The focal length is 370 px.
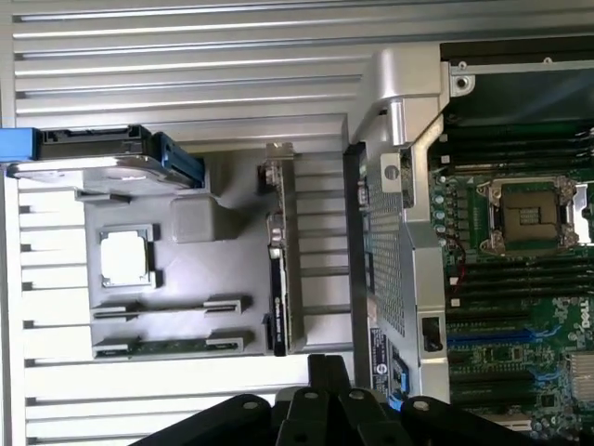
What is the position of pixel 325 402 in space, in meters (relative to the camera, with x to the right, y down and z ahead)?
(0.008, 0.049, 0.102)

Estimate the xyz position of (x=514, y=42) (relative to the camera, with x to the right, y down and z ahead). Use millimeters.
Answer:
(127, -108, 210)

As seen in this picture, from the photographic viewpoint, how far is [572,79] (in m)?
0.23

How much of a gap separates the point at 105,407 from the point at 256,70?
1.266ft

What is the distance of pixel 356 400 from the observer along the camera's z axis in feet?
0.35

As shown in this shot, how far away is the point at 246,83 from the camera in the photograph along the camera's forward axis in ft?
1.26

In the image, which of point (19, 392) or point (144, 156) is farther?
point (19, 392)

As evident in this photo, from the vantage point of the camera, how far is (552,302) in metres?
0.36

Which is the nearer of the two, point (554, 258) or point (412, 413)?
point (412, 413)

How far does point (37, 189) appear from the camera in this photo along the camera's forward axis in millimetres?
382

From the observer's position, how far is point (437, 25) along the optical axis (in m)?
0.38

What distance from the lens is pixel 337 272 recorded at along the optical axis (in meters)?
0.38

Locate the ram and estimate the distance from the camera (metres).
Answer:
[172, 347], 0.359 metres

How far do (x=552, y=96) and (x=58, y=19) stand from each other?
48.1cm

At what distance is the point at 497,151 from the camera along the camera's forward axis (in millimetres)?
359

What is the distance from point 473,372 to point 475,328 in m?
0.04

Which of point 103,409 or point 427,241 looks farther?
point 103,409

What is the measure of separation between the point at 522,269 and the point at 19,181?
20.68 inches
